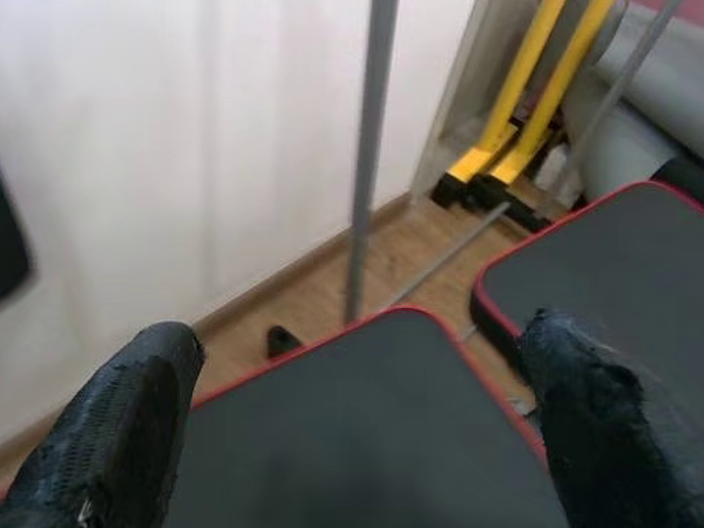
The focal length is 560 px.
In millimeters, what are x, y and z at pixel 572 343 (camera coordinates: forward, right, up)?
(87, 34, -12)

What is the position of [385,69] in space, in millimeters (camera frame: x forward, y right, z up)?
(464, 28, 163)

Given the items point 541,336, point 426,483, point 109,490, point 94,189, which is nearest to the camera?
point 109,490

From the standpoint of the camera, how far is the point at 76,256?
0.591m

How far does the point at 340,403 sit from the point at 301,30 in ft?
1.434

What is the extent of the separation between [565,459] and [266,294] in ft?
3.027

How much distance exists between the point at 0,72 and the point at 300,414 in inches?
13.51

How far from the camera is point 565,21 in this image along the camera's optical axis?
108.5cm

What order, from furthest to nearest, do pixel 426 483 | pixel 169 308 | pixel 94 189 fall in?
pixel 169 308 → pixel 94 189 → pixel 426 483

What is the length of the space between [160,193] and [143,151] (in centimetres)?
7.1

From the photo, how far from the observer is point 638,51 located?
879 millimetres

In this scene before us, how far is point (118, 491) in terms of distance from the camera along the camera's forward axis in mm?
68

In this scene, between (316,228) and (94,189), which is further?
(316,228)

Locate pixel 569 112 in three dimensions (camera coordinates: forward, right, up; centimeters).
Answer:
(113.8, 44.1, 30.9)

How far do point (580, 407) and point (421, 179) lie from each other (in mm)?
1070

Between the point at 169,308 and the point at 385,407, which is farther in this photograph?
the point at 169,308

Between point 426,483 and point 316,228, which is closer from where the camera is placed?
point 426,483

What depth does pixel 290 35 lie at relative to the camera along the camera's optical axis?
0.624 m

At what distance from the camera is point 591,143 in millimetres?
1084

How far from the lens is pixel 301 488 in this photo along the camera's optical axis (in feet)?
1.178

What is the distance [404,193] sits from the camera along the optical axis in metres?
1.125

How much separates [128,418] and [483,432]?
0.358 meters

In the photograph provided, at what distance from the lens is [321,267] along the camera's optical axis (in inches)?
41.42
